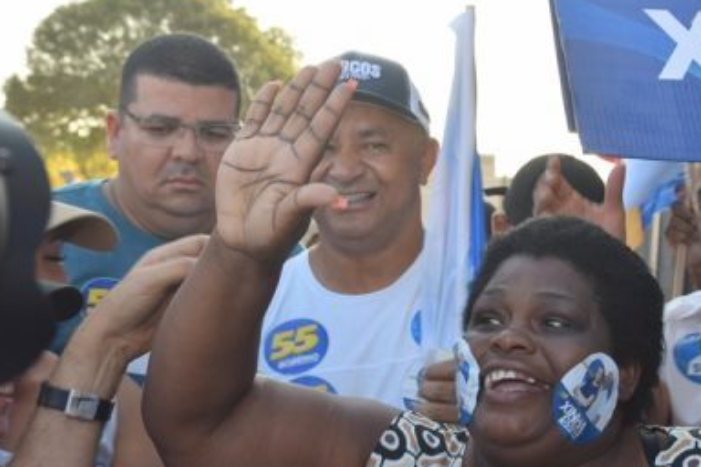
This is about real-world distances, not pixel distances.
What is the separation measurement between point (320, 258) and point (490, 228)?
7.96 ft

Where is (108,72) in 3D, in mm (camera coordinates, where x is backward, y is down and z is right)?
(-36220, -4411, -6612)

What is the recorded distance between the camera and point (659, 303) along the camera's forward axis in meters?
2.88

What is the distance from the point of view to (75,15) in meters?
36.4

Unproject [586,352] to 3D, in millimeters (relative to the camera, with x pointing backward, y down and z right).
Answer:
(-2650, 245, 485)

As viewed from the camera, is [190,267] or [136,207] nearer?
[190,267]

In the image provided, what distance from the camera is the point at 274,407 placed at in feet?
8.77

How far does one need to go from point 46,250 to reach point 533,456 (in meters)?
1.27

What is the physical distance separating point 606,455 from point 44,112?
3407cm

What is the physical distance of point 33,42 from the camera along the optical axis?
3637 cm

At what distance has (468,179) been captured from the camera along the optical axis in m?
3.47

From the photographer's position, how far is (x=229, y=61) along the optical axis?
4.65m

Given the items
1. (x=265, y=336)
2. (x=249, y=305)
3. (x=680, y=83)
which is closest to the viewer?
(x=249, y=305)

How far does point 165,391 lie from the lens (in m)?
2.61

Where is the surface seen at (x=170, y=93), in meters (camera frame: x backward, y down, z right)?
(-4.47, -0.47, -0.61)

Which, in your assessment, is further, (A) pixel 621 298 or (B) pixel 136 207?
(B) pixel 136 207

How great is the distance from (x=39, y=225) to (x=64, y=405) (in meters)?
1.67

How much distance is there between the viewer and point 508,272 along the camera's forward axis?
2.78 meters

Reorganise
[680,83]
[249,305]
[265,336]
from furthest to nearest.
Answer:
[265,336] → [680,83] → [249,305]

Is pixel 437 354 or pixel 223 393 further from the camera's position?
pixel 437 354

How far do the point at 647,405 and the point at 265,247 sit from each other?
3.05 ft

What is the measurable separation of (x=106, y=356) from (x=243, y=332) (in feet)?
1.07

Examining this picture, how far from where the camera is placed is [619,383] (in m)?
2.69
